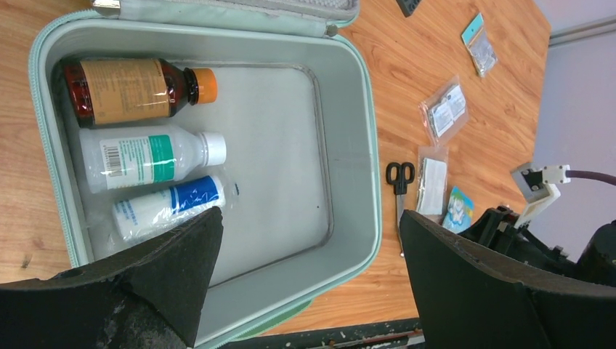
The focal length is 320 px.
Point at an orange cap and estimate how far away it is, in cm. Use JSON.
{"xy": [206, 78], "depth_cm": 25.0}
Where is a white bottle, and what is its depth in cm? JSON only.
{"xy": [142, 155], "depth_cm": 21.8}
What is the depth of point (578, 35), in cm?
77.5
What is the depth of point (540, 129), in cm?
80.3
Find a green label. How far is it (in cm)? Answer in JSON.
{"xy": [163, 160], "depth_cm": 22.7}
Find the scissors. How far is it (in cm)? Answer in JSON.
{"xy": [403, 169], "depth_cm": 46.4}
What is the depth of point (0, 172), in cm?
21.3
